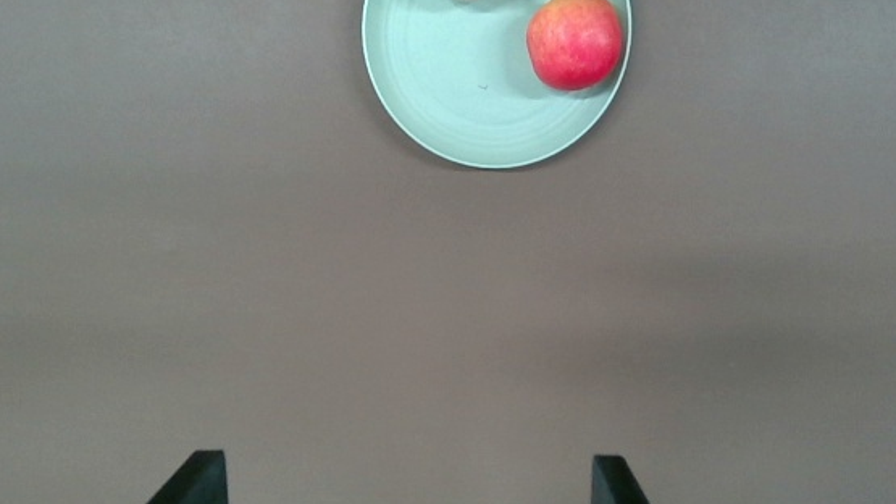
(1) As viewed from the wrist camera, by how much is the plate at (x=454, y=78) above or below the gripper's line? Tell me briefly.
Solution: 158mm up.
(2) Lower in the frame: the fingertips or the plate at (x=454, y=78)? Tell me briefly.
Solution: The fingertips are lower in the frame.
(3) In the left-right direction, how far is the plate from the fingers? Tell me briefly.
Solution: 13mm to the right.
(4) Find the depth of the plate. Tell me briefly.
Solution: Approximately 552mm.
